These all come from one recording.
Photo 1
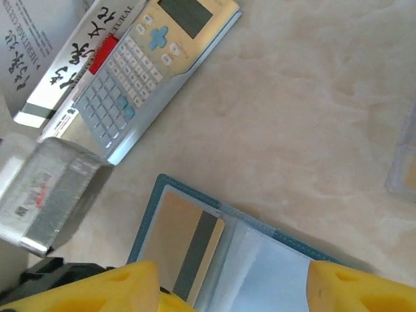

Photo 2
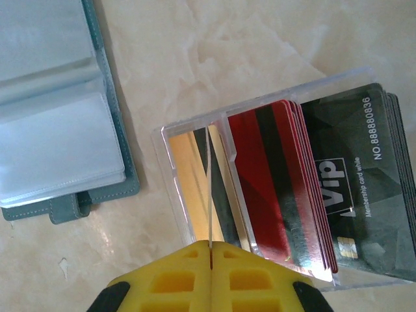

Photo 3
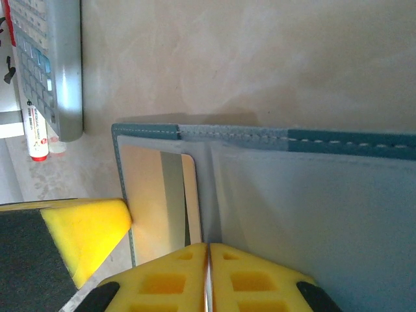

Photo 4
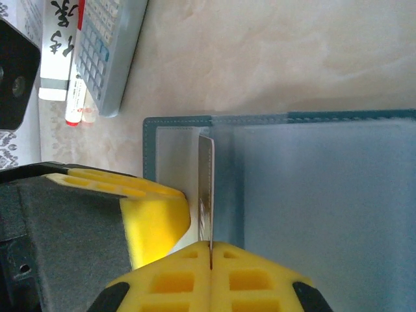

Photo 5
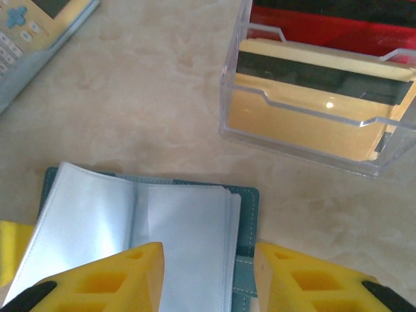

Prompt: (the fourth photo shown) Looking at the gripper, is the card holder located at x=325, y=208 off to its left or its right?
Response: right

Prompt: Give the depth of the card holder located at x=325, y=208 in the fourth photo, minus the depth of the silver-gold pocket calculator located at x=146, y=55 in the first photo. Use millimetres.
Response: -168

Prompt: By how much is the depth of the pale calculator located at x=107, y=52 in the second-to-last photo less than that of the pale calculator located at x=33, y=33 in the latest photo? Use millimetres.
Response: 28

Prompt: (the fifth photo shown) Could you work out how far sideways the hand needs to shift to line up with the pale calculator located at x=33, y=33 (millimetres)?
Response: left 142

